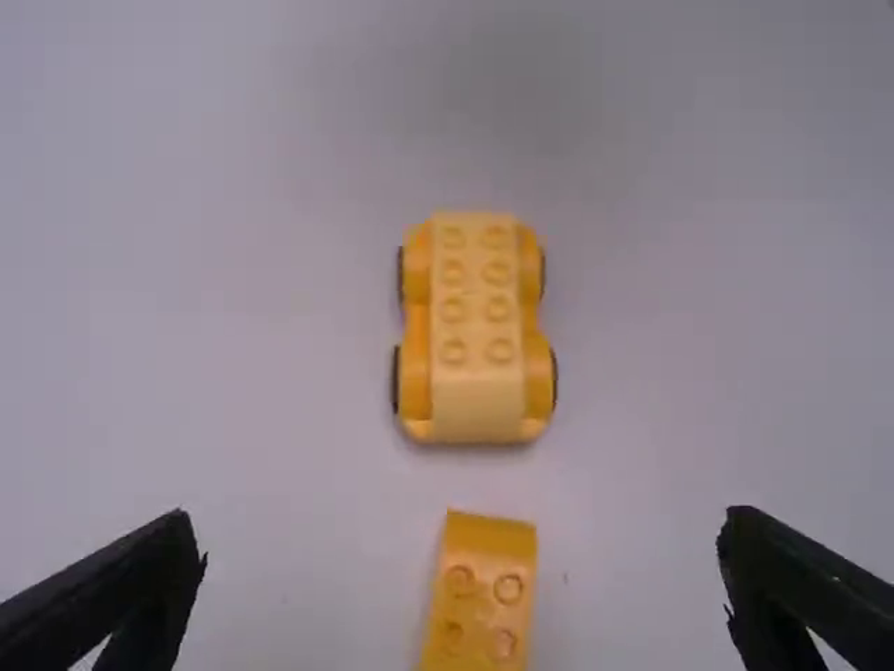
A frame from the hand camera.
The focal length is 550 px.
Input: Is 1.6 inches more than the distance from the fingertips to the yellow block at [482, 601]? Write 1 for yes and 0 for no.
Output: 0
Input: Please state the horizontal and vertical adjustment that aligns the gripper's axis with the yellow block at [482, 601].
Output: right by 0.3 inches and down by 3.0 inches
